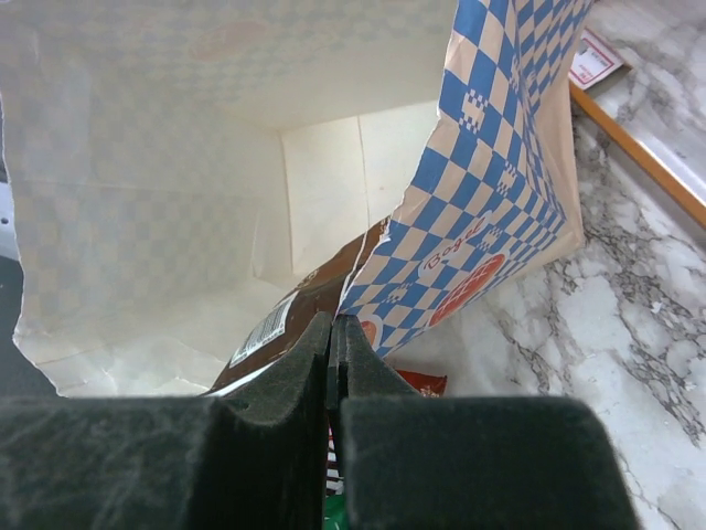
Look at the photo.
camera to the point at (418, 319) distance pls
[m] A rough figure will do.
0.19 meters.
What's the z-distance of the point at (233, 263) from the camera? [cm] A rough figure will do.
34 centimeters.
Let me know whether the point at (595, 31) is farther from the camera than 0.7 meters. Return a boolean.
False
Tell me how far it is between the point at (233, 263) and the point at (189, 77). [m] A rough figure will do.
0.13 meters.
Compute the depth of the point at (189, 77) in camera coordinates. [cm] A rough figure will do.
27 centimeters.
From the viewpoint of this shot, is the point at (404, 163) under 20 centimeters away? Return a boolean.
False
